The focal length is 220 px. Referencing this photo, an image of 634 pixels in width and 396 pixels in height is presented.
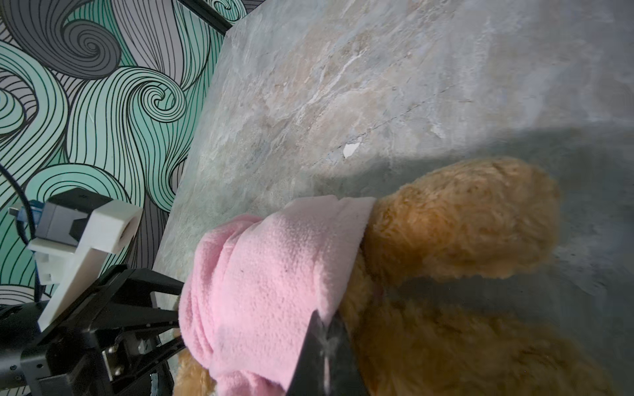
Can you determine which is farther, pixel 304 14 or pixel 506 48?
pixel 304 14

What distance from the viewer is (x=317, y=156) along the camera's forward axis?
0.264m

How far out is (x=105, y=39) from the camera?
0.508 metres

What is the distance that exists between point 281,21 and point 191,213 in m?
0.413

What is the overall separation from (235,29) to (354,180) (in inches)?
23.79

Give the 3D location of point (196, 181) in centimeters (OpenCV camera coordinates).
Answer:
(-30.2, -2.7, 51.9)

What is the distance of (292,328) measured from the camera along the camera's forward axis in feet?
0.310

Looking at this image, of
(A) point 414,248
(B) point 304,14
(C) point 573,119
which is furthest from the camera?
(B) point 304,14

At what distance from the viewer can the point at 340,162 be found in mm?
238

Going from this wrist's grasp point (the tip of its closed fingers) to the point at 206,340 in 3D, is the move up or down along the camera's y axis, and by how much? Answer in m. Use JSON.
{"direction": "down", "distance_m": 0.033}

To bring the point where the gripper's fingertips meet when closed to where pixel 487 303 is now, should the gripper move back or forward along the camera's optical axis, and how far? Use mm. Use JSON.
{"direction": "forward", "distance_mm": 40}

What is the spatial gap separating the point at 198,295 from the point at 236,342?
4.5cm

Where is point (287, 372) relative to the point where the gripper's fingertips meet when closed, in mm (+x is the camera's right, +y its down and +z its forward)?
(-15, 21, 1)

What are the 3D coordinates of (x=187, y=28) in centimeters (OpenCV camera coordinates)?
(-38.1, -42.7, 61.1)

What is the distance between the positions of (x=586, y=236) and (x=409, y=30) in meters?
0.207

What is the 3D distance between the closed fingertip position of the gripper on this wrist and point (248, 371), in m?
0.051

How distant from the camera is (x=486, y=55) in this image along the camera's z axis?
0.167 m

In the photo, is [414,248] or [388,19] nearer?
[414,248]

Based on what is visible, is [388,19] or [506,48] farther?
[388,19]

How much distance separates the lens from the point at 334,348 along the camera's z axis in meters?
0.070

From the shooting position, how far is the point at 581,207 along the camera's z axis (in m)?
0.118

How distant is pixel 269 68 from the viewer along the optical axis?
40.0cm

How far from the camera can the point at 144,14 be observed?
0.548 metres

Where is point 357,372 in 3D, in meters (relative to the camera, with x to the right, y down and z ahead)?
(0.009, 0.047, 0.062)

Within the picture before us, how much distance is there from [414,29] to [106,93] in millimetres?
679

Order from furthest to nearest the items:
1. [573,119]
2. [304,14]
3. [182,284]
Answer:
[304,14] → [182,284] → [573,119]

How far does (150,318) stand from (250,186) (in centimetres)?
20.2
